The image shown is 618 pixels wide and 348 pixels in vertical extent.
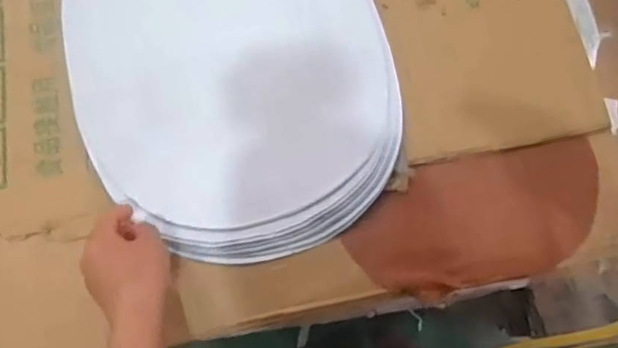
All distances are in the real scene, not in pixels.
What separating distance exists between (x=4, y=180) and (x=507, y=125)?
1.859 feet

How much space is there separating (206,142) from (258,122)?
6.0cm

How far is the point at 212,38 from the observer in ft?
2.082

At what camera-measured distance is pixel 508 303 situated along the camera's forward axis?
1.256m

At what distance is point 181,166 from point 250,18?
0.587 feet

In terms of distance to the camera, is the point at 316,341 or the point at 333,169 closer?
the point at 333,169

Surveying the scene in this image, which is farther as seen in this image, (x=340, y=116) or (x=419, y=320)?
(x=419, y=320)

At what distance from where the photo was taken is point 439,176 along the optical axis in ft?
2.067

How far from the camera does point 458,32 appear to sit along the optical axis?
69.9 cm

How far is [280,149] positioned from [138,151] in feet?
0.501

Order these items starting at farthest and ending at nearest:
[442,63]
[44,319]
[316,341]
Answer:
[316,341] → [442,63] → [44,319]

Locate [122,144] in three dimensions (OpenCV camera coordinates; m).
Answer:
(-0.201, -0.033, 0.629)

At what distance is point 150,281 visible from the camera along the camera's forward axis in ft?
1.645

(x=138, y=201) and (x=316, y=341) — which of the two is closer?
(x=138, y=201)

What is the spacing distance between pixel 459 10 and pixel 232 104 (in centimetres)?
30.0

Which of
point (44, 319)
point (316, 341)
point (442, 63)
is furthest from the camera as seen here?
point (316, 341)

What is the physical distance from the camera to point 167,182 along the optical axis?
0.621 metres

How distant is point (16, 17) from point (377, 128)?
0.446 metres

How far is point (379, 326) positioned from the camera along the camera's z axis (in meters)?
1.310

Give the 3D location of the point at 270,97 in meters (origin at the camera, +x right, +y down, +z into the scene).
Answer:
(-0.042, -0.084, 0.630)

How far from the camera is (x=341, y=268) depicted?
0.631 meters

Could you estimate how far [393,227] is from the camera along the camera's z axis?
62.8cm

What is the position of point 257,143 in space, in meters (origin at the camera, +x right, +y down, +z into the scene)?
(-0.056, -0.034, 0.628)
